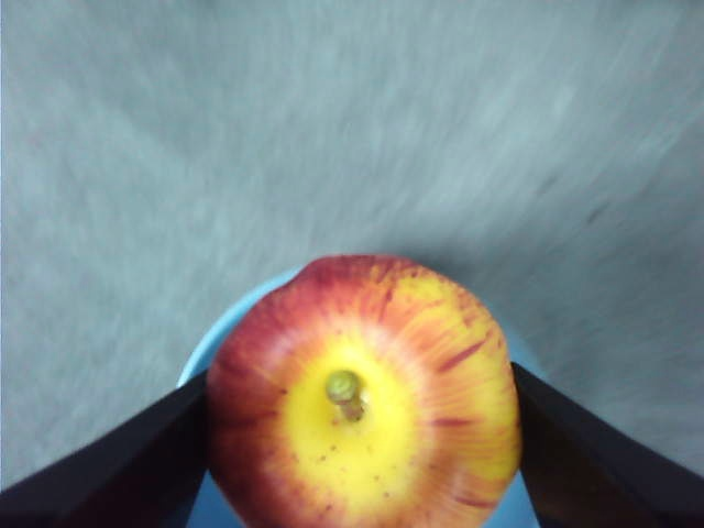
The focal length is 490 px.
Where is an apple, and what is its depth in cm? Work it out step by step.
Location: (363, 402)
Endpoints: (207, 391), (515, 391)
Apparent span = 515 - 207 = 308 px
Real span ≈ 6.3 cm
Depth = focal length × real span / apparent span = 490 × 6.3 / 308 = 10.0 cm
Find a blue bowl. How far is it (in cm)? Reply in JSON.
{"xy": [211, 512], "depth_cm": 16.1}
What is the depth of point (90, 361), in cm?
22.0
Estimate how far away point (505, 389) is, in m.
0.096
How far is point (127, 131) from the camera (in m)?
0.239
